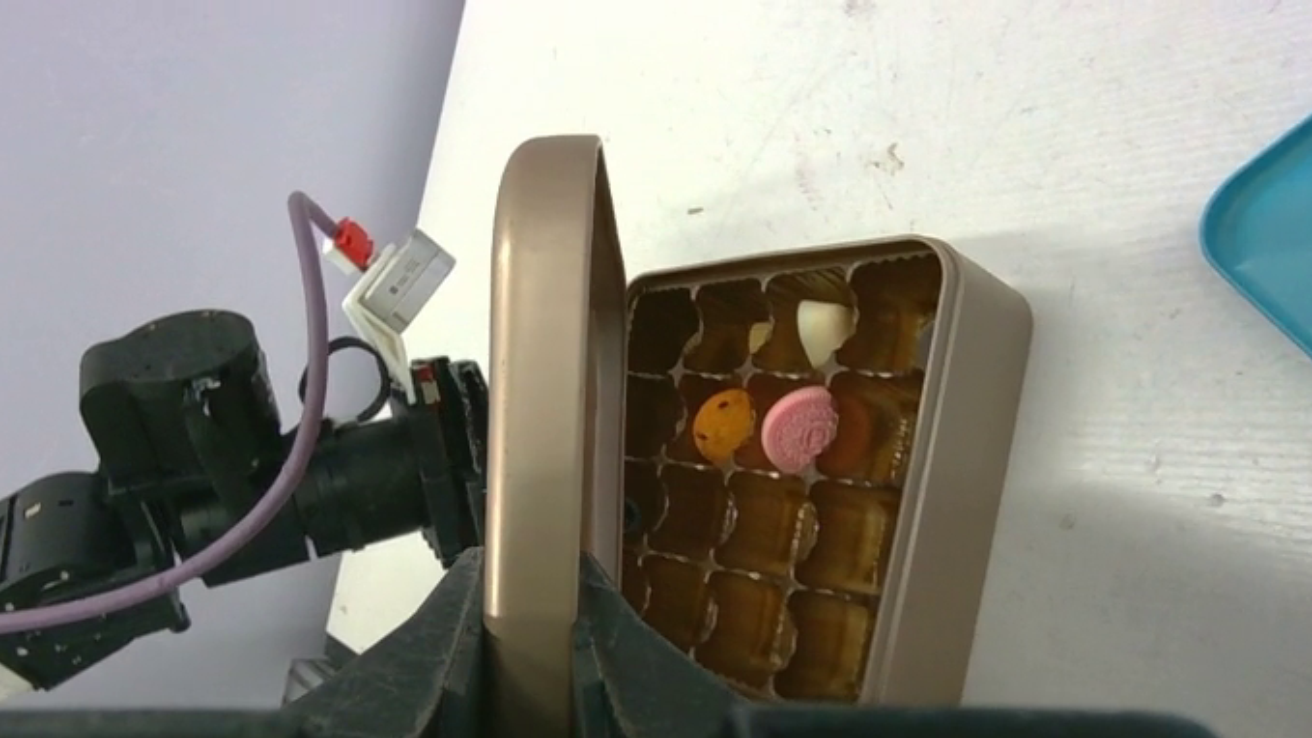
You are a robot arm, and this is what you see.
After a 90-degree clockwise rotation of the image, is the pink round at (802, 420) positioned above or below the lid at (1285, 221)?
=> Above
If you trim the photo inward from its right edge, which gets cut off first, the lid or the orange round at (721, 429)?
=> The lid
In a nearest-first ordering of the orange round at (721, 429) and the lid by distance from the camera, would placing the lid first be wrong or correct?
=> Correct
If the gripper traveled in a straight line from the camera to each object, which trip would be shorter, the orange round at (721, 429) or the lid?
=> The lid
